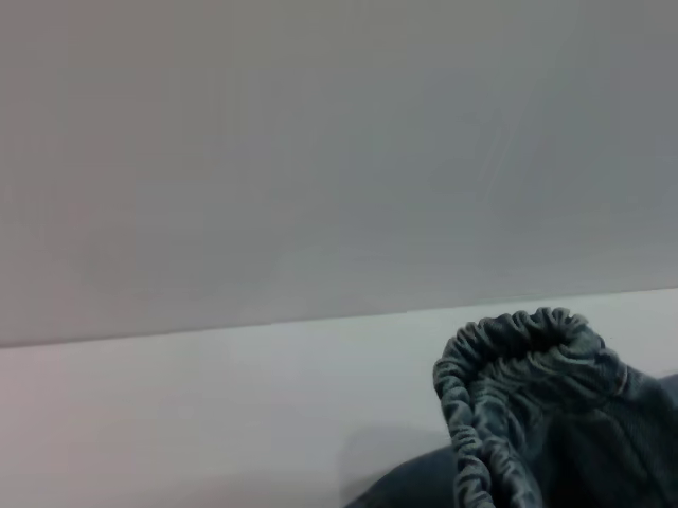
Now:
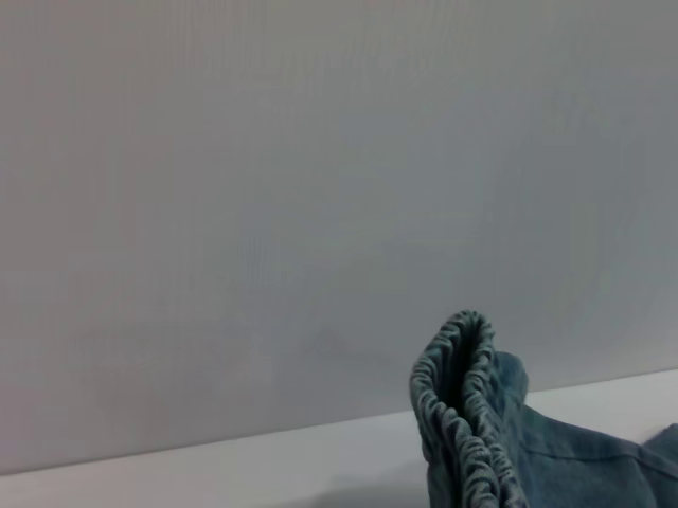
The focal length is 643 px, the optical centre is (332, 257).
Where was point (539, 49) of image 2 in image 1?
out of view
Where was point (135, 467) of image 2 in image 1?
[128, 347]
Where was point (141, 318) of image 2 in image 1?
[133, 168]
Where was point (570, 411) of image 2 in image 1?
[622, 317]
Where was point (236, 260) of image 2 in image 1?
[250, 102]
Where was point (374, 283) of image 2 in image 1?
[415, 147]
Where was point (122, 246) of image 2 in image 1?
[107, 68]
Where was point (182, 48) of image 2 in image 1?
out of view
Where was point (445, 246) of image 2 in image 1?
[505, 105]
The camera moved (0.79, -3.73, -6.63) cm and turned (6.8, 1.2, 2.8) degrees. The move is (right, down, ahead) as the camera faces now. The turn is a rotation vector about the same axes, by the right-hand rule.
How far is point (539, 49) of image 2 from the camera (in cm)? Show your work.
Same point in image 1: out of view, so can't triangulate
Estimated depth ≈ 36.7 cm
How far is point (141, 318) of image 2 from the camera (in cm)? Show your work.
Same point in image 1: (133, 168)
Lens distortion: small
With the camera's turn undone = (133, 168) rotated by (-6.8, -1.2, -2.8) degrees = (118, 255)
Parallax in y = 255 − 318 = -63 px
Pixels from centre = 255 − 257 = -2 px
Depth = (focal length × move down − pixels from centre × move ahead) ÷ parallax = (643 × (-3.73) − (-2) × (-6.63)) ÷ (-63) = (-2398.39 − 13.26) ÷ (-63) = -2411.65 ÷ (-63) = 38.3 cm
